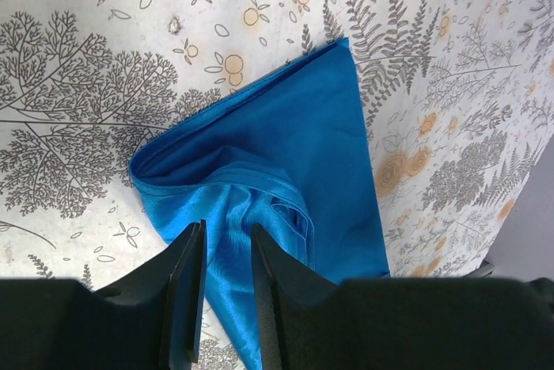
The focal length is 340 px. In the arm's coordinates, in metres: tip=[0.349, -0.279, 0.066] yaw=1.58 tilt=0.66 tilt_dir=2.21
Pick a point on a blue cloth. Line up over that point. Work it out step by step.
Blue cloth: pixel (263, 162)
Where the gripper would land: (188, 189)
Gap right in the image ≈ 0.050 m
Gap up in the image ≈ 0.003 m
Image right, in the arm's axes = (cos(yaw), sin(yaw)) = (cos(1.58), sin(1.58)) = (-0.009, 1.000)
Image up, in the arm's axes = (-sin(yaw), cos(yaw)) = (-1.000, -0.009)
Move = gap right * image right + gap up * image up = 0.050 * (-0.009, 1.000) + 0.003 * (-1.000, -0.009) = (-0.003, 0.050) m
Target = tip + move = (0.349, -0.279) + (-0.003, 0.050) = (0.346, -0.229) m
Distance to move = sqrt((-0.003)^2 + 0.050^2) = 0.050 m
Lined up before moving (within 0.02 m)? 0.050 >= 0.02, so no
